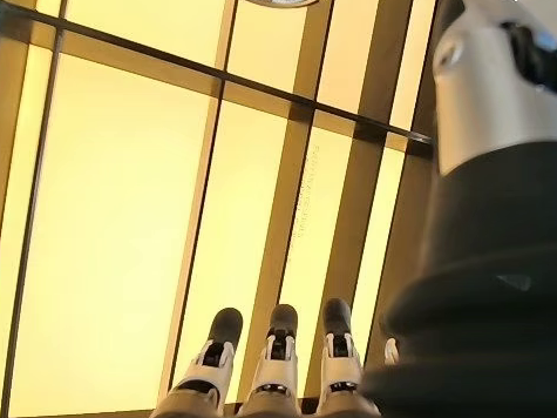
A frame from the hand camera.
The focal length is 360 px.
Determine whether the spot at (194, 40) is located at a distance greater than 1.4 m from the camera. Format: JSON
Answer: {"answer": false}
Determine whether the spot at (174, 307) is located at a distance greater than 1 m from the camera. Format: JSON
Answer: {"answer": false}
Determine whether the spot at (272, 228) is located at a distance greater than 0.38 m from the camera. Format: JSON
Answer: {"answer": true}
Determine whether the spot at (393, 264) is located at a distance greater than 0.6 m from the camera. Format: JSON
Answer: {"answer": true}
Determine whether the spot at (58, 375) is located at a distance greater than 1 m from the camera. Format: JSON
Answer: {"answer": false}
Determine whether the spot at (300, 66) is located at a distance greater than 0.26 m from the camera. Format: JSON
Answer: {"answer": true}
